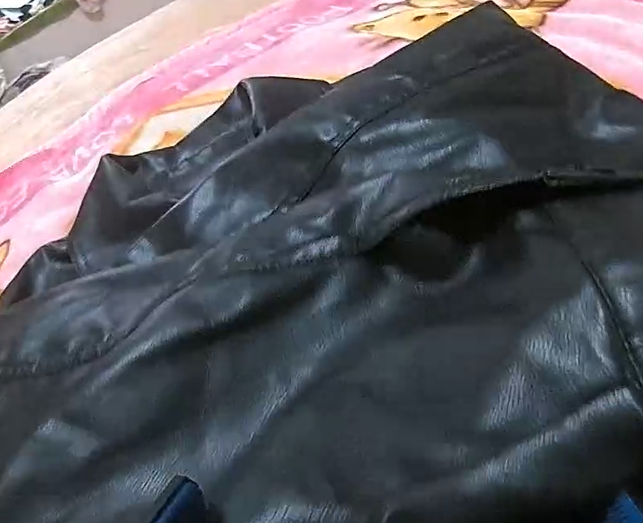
### What distance is there between the surface at 280,300 and the black leather jacket at 399,337, in cm? Digits only.
4.1

### The black leather jacket at 399,337 — depth, in cm? Digits only.
14.2

### which one closer to camera, the surface at 261,430 or the pink cartoon blanket at 627,2?
surface at 261,430

### Range to the surface at 614,190, in cm? Digits only.
16.3

